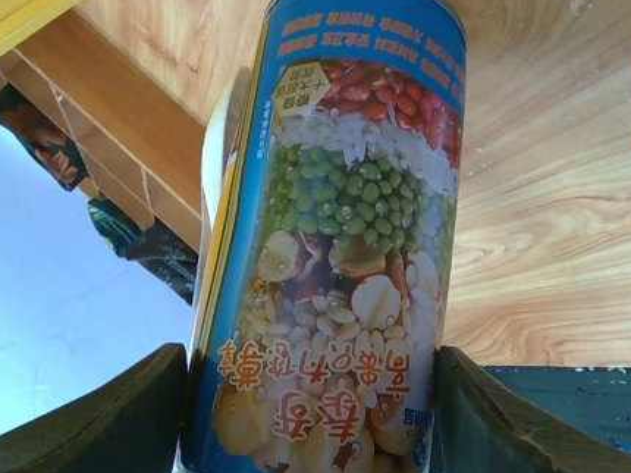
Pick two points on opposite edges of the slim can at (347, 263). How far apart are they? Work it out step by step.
Real span: about 6.0 cm
Edges: (210, 250), (448, 273)
Span in pixels = sqrt((448 - 210)^2 + (273 - 250)^2) = 239 px
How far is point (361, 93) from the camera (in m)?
0.138
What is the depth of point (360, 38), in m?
0.141
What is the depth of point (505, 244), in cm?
25.6
